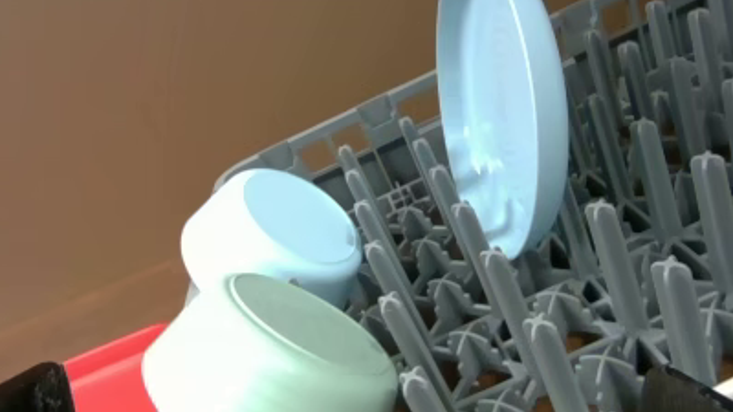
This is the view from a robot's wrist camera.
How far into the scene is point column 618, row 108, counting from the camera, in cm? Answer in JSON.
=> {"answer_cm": 48.0}
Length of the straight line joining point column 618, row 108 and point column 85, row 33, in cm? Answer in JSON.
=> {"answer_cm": 49.4}
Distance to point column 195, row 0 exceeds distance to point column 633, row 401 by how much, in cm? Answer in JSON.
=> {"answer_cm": 27.7}
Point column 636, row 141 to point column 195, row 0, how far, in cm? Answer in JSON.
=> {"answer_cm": 41.9}
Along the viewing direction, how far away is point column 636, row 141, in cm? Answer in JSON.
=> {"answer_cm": 33.0}
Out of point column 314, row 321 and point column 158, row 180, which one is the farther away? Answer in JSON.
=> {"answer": "point column 158, row 180"}
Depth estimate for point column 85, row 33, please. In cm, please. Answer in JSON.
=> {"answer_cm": 56.5}
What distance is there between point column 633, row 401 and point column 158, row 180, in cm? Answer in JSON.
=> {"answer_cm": 51.2}
